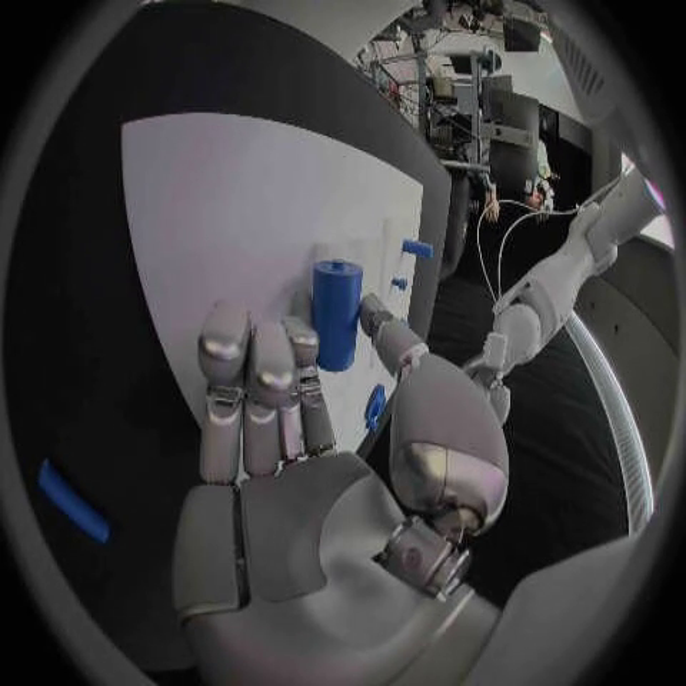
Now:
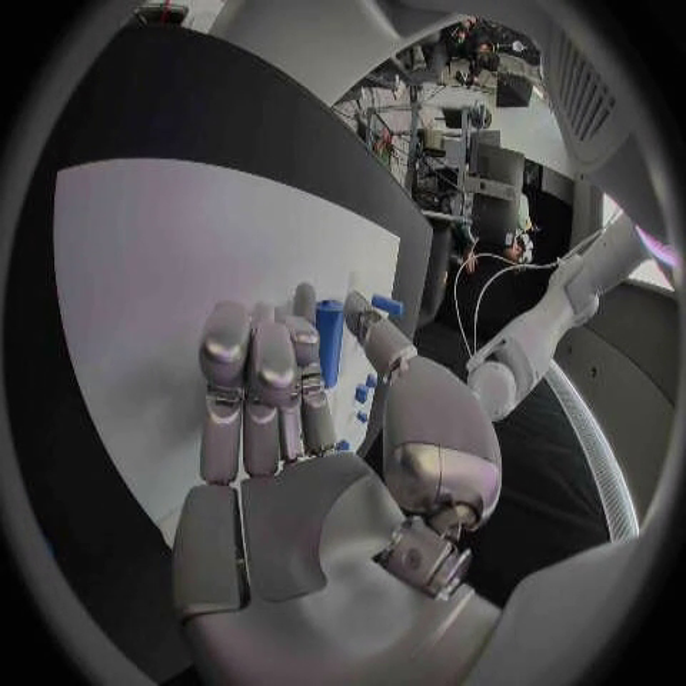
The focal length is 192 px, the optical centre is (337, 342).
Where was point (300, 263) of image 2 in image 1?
[342, 207]
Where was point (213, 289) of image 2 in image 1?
[272, 229]
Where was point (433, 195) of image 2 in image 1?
[448, 143]
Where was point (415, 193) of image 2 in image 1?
[429, 142]
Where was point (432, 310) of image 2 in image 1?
[453, 263]
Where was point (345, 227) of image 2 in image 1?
[375, 175]
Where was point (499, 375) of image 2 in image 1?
[524, 317]
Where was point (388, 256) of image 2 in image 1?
[412, 202]
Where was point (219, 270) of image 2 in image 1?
[276, 213]
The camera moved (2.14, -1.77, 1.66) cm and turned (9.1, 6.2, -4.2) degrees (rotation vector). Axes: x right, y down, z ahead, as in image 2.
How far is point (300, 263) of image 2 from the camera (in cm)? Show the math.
Same point in image 1: (342, 207)
Lens distortion: too large to triangulate
Depth ≈ 14.3 cm
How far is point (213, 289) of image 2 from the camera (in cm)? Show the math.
Same point in image 1: (272, 229)
Lens distortion: too large to triangulate
Depth ≈ 9.3 cm
